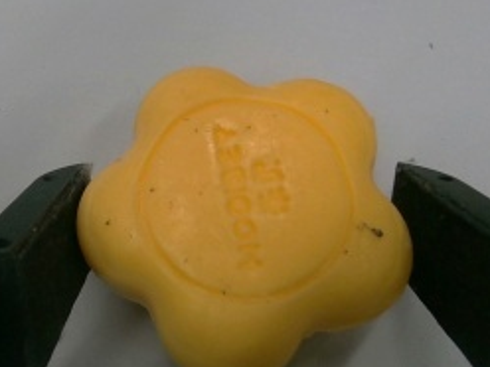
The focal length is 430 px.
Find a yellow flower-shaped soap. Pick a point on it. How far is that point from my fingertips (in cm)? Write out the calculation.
Where the fingertips would meet: at (232, 194), depth: about 11.4 cm
Yellow flower-shaped soap: at (244, 231), depth: about 6.9 cm
Forward = object depth - fingertip depth = 6.9 - 11.4 = -4.5 cm
Right of the fingertips: about -0.2 cm
Down from the fingertips: about 0.3 cm
Straight-line distance = sqrt(forward^2 + right^2 + down^2) = sqrt((-4.5)^2 + (-0.2)^2 + 0.3^2) = 4.5 cm
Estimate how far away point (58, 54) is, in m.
0.13
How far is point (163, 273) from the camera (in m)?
0.07
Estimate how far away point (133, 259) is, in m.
0.07
